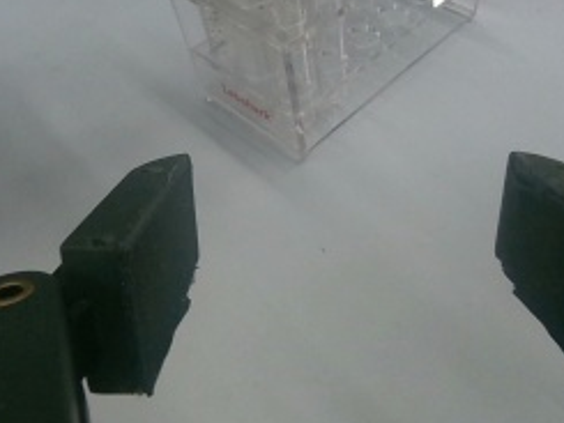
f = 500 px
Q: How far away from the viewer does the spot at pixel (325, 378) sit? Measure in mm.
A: ~188 millimetres
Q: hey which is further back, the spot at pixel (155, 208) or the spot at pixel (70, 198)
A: the spot at pixel (70, 198)
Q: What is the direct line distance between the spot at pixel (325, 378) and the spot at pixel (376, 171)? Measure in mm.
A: ~101 millimetres
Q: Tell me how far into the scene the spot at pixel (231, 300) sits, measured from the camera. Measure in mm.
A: ~211 millimetres
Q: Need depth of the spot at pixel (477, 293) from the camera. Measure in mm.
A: ~198 millimetres
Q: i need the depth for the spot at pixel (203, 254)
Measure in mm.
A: ~226 millimetres
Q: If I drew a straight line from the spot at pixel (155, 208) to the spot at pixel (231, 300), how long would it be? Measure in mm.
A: ~134 millimetres
